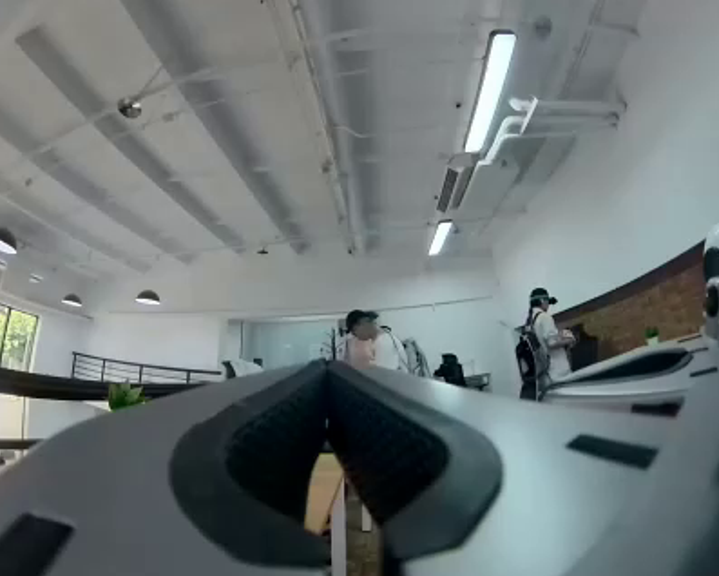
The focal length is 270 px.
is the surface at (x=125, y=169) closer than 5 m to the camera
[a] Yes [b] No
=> a
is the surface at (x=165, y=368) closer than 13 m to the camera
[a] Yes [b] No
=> a
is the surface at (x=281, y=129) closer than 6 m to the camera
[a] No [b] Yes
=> b
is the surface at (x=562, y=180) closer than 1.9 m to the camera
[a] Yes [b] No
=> b
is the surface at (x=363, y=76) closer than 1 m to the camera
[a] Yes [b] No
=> b
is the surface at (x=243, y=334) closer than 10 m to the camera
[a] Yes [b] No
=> a
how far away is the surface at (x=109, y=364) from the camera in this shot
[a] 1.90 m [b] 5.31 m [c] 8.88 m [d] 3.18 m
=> b
